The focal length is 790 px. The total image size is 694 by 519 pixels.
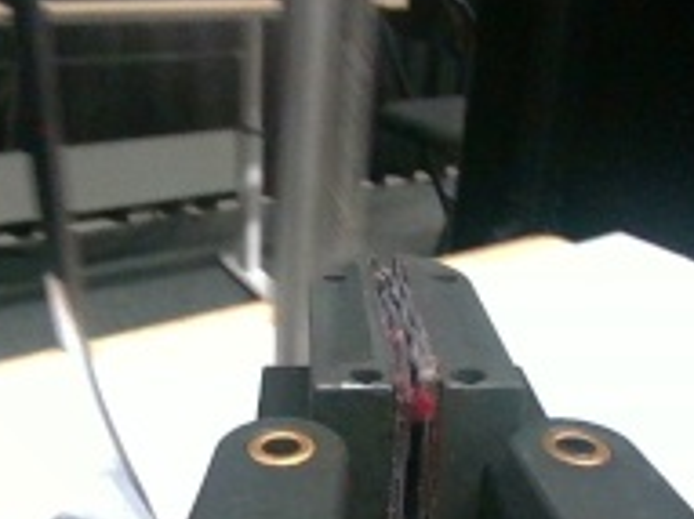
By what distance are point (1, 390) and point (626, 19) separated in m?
1.337

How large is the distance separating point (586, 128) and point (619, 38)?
169mm

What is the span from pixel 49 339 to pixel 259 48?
2.695 ft

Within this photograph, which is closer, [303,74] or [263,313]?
[303,74]

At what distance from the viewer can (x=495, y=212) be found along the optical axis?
1.659 metres

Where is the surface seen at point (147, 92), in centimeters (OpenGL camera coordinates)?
(-51.0, 42.4, -200.8)

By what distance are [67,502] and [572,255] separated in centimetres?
47.1

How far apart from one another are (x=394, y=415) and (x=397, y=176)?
2.565 meters

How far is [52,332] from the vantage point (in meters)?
1.754

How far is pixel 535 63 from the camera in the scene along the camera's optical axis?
59.64 inches

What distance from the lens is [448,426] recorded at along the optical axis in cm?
7.9

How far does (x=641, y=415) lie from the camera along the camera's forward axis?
0.456 m

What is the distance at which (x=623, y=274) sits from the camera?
653mm

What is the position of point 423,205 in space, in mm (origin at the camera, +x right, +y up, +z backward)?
(232, 165, -2459)

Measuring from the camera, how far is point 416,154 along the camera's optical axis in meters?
2.617

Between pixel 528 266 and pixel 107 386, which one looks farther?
pixel 528 266

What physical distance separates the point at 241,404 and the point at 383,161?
7.154ft

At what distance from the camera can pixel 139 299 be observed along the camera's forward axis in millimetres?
1896

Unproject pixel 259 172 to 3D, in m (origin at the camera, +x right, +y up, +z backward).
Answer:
(-0.209, 0.205, -1.879)

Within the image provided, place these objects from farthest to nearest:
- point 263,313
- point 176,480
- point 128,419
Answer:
point 263,313 → point 128,419 → point 176,480

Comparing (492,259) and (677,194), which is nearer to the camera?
(492,259)

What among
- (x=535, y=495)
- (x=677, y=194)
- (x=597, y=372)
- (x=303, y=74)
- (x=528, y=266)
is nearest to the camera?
(x=535, y=495)

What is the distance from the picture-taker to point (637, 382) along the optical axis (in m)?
0.491
